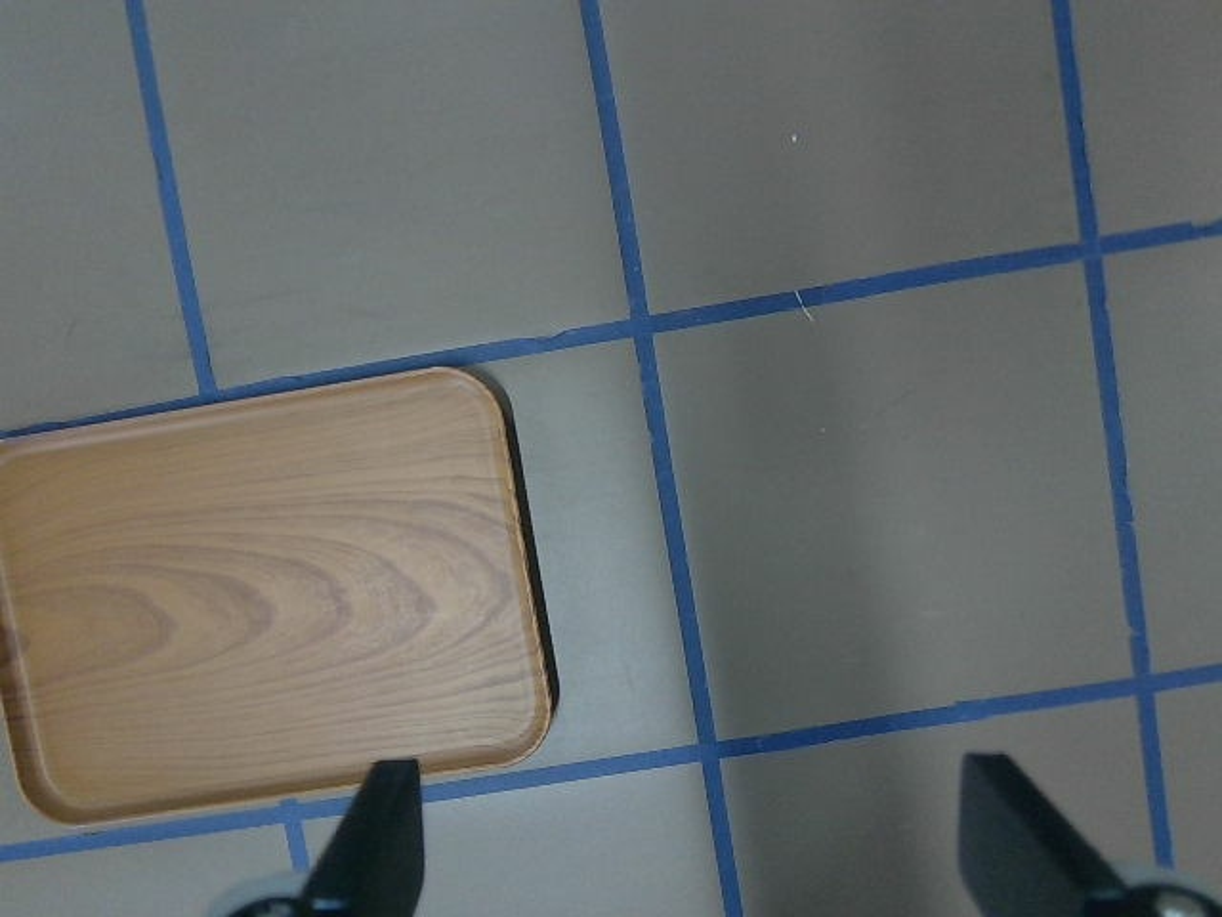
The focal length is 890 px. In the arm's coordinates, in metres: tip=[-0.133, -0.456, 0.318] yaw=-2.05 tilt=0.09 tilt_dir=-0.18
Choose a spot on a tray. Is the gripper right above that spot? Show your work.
Tray: at (264, 597)
Where the gripper would land: (659, 546)
Error right in the picture ≈ -0.223 m
Error up in the picture ≈ -0.024 m
Picture right, in the arm's axes = (cos(yaw), sin(yaw)) = (cos(-2.05), sin(-2.05)) = (-0.461, -0.887)
Picture up, in the arm's axes = (-sin(yaw), cos(yaw)) = (0.887, -0.461)
Move = error right × picture right + error up × picture up = -0.223 × (-0.461, -0.887) + (-0.024) × (0.887, -0.461) = (0.082, 0.209) m
New position = tip + move = (-0.133, -0.456) + (0.082, 0.209) = (-0.051, -0.247) m
Length of the move = √(0.082² + 0.209²) = 0.225 m
Lined up (within 0.02 m)? 0.225 ≥ 0.02, so no
